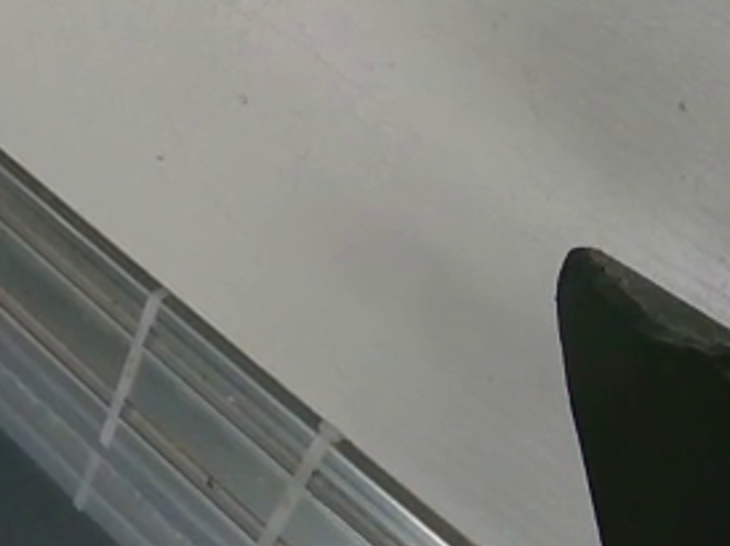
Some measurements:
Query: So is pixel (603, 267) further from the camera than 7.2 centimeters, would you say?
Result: yes
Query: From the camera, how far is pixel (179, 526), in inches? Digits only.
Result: 14.1
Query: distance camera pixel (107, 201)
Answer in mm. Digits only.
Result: 341
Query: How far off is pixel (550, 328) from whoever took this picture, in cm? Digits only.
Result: 27.8
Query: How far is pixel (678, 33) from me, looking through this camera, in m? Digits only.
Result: 0.245
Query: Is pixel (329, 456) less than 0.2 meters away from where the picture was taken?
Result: no
